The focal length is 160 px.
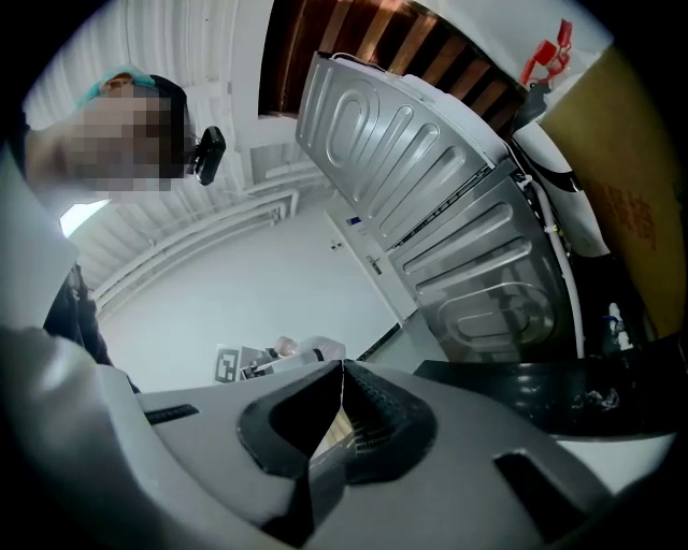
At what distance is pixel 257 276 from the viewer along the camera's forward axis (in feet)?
5.90

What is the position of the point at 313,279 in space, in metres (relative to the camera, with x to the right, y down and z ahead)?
(-0.375, 0.041, 2.013)

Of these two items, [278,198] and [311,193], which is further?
[311,193]

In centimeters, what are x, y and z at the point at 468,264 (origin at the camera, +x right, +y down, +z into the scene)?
(36.2, -3.4, 40.3)

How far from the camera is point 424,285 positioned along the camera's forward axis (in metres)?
0.57

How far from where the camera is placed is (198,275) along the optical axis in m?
1.56

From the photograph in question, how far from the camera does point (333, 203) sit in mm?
2535

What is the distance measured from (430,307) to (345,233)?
199.9 cm

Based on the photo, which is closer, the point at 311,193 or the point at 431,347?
the point at 431,347

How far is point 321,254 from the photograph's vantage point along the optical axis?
216.9cm

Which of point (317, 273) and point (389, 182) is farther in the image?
point (317, 273)

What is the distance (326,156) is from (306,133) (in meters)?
0.20

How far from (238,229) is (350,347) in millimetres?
2043

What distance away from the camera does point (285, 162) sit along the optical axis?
59.63 inches

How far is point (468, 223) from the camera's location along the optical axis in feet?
1.17

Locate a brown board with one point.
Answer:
(634, 216)

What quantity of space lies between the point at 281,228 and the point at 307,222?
39.5 centimetres

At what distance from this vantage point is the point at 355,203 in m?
0.65
